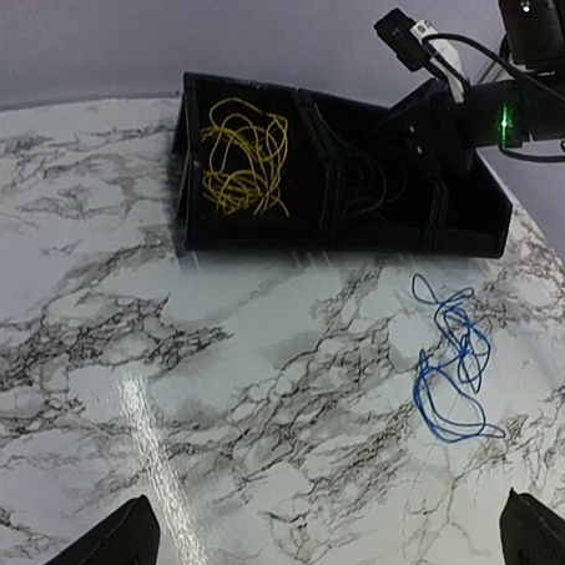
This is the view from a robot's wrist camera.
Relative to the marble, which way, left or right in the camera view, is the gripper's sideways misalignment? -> right
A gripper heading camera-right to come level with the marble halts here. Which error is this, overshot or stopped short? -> overshot
